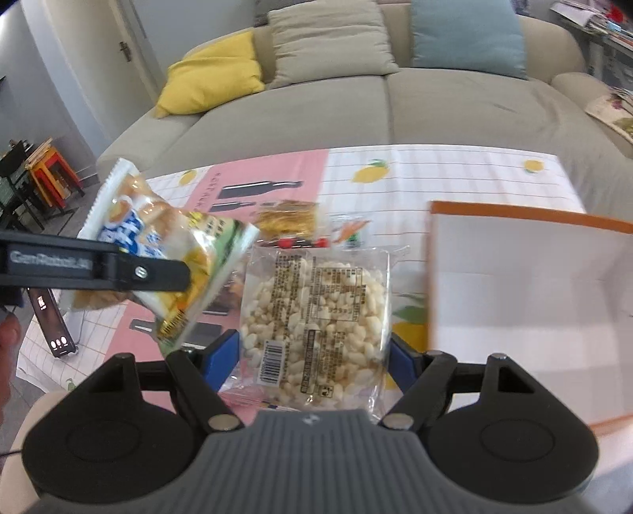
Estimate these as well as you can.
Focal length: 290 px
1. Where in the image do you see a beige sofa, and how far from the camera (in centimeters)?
(356,110), 68 centimetres
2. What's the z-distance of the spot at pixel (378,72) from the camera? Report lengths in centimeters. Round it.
about 82 centimetres
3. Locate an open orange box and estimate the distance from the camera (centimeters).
(526,285), 30 centimetres
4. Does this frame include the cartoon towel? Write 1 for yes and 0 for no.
0
